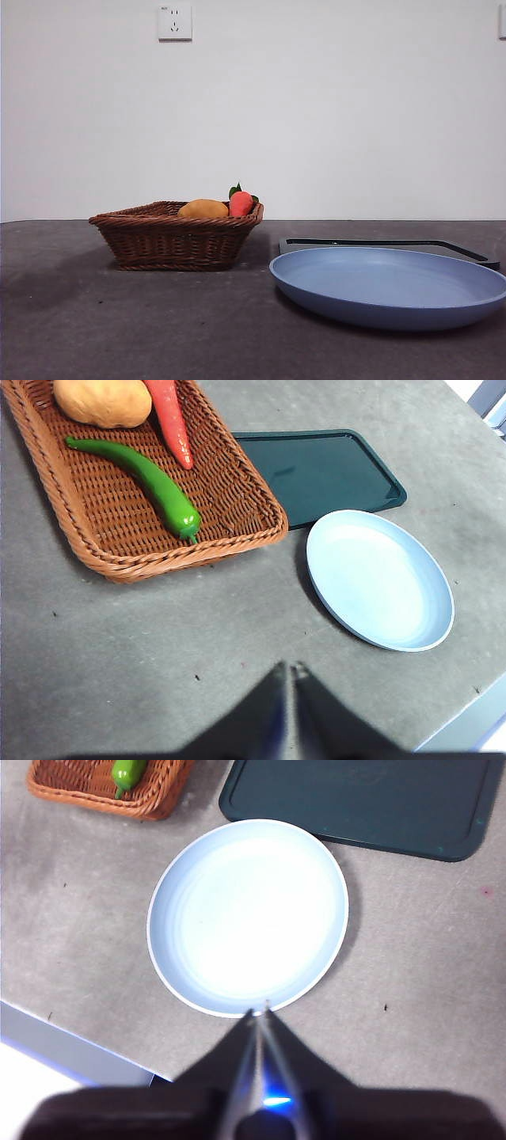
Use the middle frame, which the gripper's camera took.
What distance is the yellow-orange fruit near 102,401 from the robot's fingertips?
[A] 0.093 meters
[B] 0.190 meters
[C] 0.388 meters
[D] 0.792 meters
[C]
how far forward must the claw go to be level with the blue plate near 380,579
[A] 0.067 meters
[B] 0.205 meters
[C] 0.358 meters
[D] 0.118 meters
[C]
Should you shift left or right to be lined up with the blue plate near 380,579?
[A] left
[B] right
[B]
